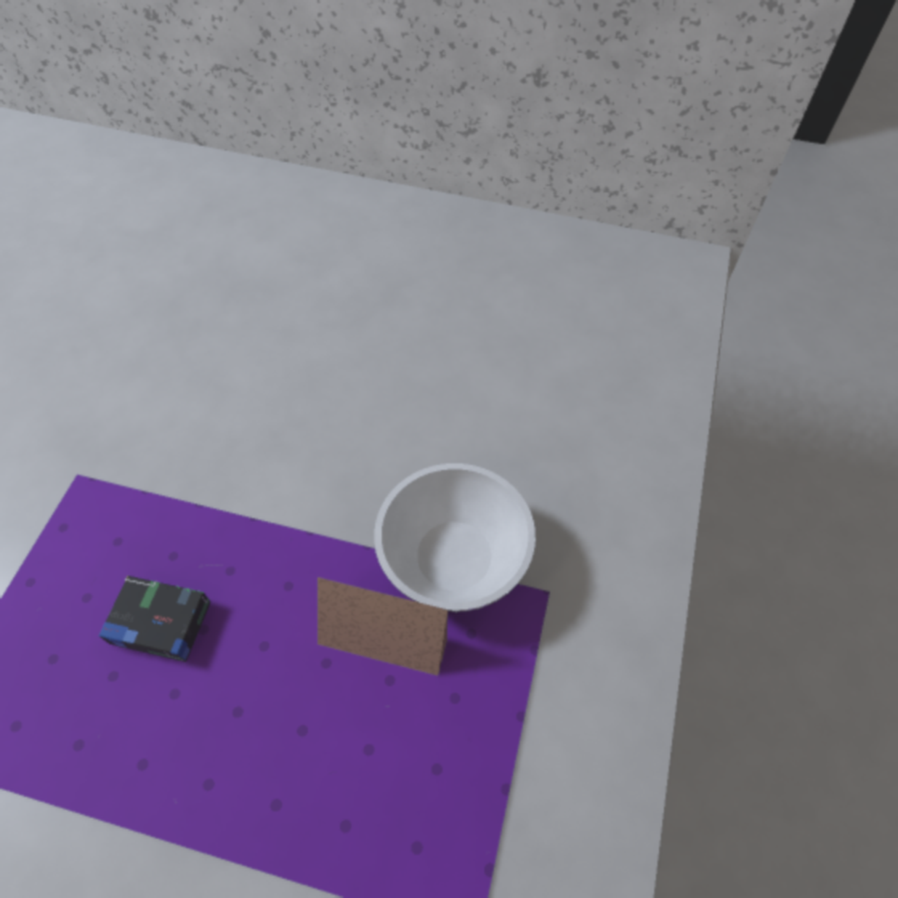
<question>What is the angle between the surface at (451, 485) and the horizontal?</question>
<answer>about 63°</answer>
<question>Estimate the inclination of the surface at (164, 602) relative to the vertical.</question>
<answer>about 90°</answer>
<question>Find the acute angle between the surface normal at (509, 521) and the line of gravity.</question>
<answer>about 59°</answer>
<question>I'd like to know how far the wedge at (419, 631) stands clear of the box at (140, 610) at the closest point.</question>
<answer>about 3 inches</answer>
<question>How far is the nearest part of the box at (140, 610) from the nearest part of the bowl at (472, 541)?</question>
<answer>about 5 inches</answer>
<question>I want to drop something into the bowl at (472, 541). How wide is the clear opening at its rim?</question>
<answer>about 4 inches</answer>
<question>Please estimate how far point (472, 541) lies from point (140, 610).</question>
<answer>about 10 inches</answer>
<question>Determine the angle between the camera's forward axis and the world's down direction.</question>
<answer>about 32°</answer>
